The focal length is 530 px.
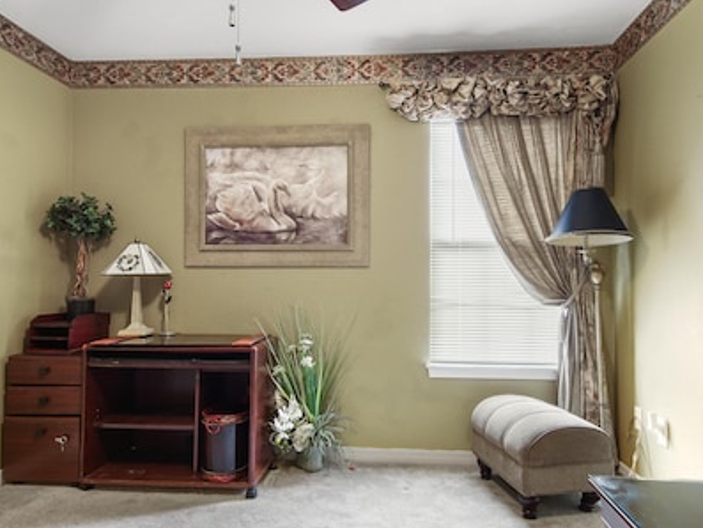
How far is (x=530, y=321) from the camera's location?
346 cm

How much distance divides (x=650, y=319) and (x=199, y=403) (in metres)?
2.54

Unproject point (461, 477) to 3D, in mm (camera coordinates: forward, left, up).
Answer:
(3219, -654, -1268)

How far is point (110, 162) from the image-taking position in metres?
3.71

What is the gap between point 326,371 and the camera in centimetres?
353

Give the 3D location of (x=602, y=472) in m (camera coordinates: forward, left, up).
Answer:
(2.72, -1.27, -1.05)

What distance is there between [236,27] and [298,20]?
38 cm

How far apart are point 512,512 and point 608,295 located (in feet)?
4.79

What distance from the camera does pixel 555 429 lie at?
267 centimetres

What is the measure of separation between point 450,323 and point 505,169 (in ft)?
3.47

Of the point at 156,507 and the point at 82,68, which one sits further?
the point at 82,68

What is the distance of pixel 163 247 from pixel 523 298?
7.96ft

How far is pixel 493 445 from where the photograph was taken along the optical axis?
298 cm

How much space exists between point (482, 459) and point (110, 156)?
3127 millimetres

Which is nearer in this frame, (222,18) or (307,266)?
(222,18)

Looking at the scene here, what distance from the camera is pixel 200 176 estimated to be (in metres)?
3.64

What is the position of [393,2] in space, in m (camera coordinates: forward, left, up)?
(2.79, -0.23, 1.39)

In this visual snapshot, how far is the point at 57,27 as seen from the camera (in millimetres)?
3151

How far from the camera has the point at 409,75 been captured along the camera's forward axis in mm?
3493

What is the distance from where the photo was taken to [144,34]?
3238mm

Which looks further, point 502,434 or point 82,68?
point 82,68
